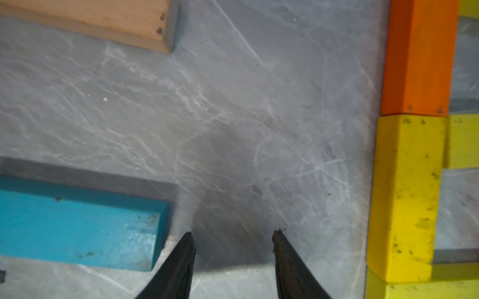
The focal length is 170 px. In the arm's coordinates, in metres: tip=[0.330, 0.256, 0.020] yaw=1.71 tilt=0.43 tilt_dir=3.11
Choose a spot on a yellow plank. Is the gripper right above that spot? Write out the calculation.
Yellow plank: at (410, 139)
Where the gripper would land: (234, 235)
Error right in the image ≈ 0.096 m
Error up in the image ≈ 0.054 m
Image right, in the arm's axes = (cos(yaw), sin(yaw)) = (cos(1.71), sin(1.71)) = (-0.139, 0.990)
Image up, in the arm's axes = (-sin(yaw), cos(yaw)) = (-0.990, -0.139)
Move = error right · image right + error up · image up = 0.096 · (-0.139, 0.990) + 0.054 · (-0.990, -0.139) = (-0.067, 0.088) m
Goal = tip + move = (0.330, 0.256) + (-0.067, 0.088) = (0.263, 0.344) m
Distance to move = √((-0.067)² + 0.088²) = 0.111 m
Lined up (within 0.02 m)? 0.111 ≥ 0.02, so no
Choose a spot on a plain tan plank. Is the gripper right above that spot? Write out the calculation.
Plain tan plank: at (138, 23)
Where the gripper would land: (234, 235)
Error right in the image ≈ -0.046 m
Error up in the image ≈ 0.104 m
Image right, in the arm's axes = (cos(yaw), sin(yaw)) = (cos(1.71), sin(1.71)) = (-0.139, 0.990)
Image up, in the arm's axes = (-sin(yaw), cos(yaw)) = (-0.990, -0.139)
Move = error right · image right + error up · image up = -0.046 · (-0.139, 0.990) + 0.104 · (-0.990, -0.139) = (-0.097, -0.060) m
Goal = tip + move = (0.330, 0.256) + (-0.097, -0.060) = (0.233, 0.196) m
Distance to move = √((-0.097)² + (-0.060)²) = 0.114 m
Lined up (within 0.02 m)? 0.114 ≥ 0.02, so no
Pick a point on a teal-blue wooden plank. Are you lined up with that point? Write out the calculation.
Teal-blue wooden plank: at (62, 223)
Where the gripper would land: (234, 235)
Error right in the image ≈ -0.083 m
Error up in the image ≈ 0.017 m
Image right, in the arm's axes = (cos(yaw), sin(yaw)) = (cos(1.71), sin(1.71)) = (-0.139, 0.990)
Image up, in the arm's axes = (-sin(yaw), cos(yaw)) = (-0.990, -0.139)
Move = error right · image right + error up · image up = -0.083 · (-0.139, 0.990) + 0.017 · (-0.990, -0.139) = (-0.005, -0.085) m
Goal = tip + move = (0.330, 0.256) + (-0.005, -0.085) = (0.325, 0.171) m
Distance to move = √((-0.005)² + (-0.085)²) = 0.085 m
Lined up (within 0.02 m)? 0.085 ≥ 0.02, so no
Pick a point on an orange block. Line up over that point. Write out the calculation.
Orange block: at (423, 21)
Where the gripper would land: (234, 235)
Error right in the image ≈ 0.102 m
Error up in the image ≈ 0.114 m
Image right, in the arm's axes = (cos(yaw), sin(yaw)) = (cos(1.71), sin(1.71)) = (-0.139, 0.990)
Image up, in the arm's axes = (-sin(yaw), cos(yaw)) = (-0.990, -0.139)
Move = error right · image right + error up · image up = 0.102 · (-0.139, 0.990) + 0.114 · (-0.990, -0.139) = (-0.127, 0.085) m
Goal = tip + move = (0.330, 0.256) + (-0.127, 0.085) = (0.203, 0.341) m
Distance to move = √((-0.127)² + 0.085²) = 0.153 m
Lined up already (within 0.02 m)? 0.153 ≥ 0.02, so no
